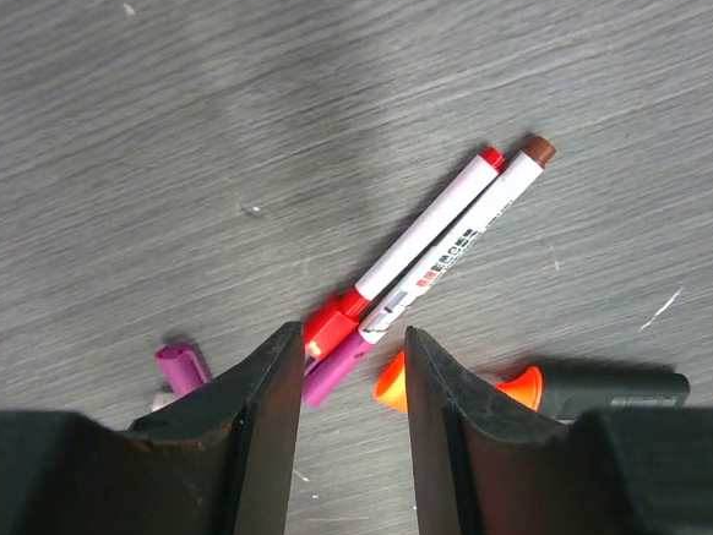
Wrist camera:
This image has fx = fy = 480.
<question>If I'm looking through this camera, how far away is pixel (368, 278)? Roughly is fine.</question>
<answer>Depth: 0.18 m.</answer>
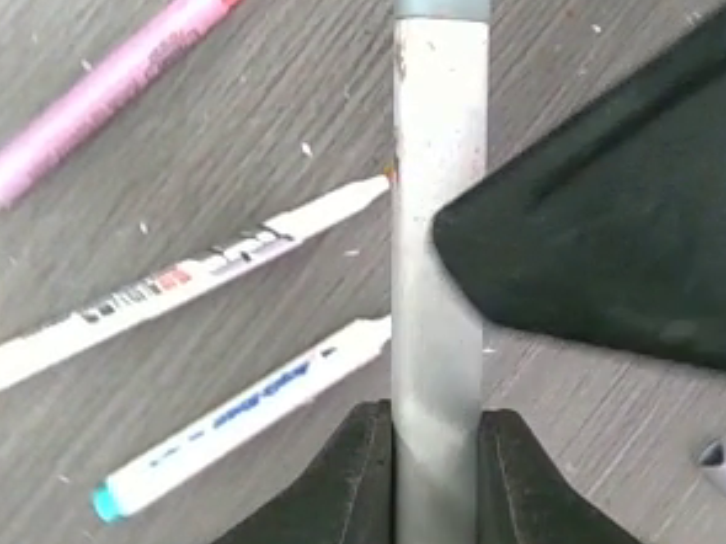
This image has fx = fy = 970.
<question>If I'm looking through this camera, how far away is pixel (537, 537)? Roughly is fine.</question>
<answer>Depth: 0.09 m.</answer>
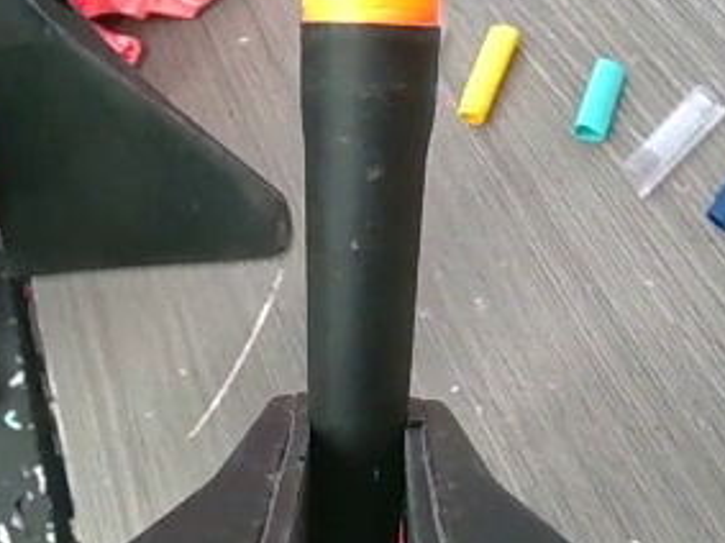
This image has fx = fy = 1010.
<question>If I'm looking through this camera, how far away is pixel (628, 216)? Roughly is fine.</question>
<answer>Depth: 0.36 m.</answer>
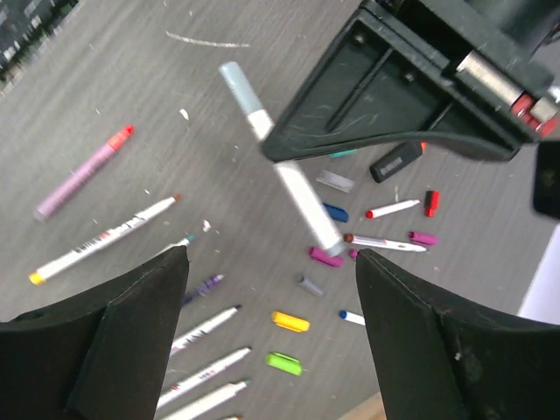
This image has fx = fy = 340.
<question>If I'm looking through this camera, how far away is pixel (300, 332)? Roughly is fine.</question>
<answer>Depth: 0.38 m.</answer>
